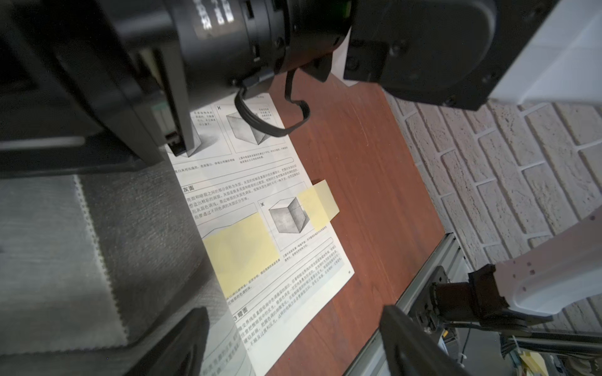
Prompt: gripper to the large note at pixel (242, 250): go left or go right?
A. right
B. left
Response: B. left

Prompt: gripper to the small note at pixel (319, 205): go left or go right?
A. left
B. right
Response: B. right

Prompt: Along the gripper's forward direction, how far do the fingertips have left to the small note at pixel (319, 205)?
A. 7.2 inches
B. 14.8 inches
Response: A. 7.2 inches

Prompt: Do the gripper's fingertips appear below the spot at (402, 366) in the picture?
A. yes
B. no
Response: B. no

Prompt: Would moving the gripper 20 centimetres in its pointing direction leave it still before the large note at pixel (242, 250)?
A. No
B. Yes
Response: A. No

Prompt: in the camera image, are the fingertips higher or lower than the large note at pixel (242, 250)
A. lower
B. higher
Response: A. lower

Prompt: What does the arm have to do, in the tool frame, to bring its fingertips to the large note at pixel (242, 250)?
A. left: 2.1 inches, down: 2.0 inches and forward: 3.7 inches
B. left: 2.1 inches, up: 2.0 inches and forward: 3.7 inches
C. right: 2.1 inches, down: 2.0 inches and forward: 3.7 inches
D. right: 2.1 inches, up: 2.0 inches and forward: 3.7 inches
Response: A. left: 2.1 inches, down: 2.0 inches and forward: 3.7 inches

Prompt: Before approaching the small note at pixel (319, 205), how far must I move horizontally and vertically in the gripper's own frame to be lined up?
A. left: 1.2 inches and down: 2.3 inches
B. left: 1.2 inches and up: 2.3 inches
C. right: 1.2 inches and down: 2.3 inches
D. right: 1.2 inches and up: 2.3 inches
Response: C. right: 1.2 inches and down: 2.3 inches

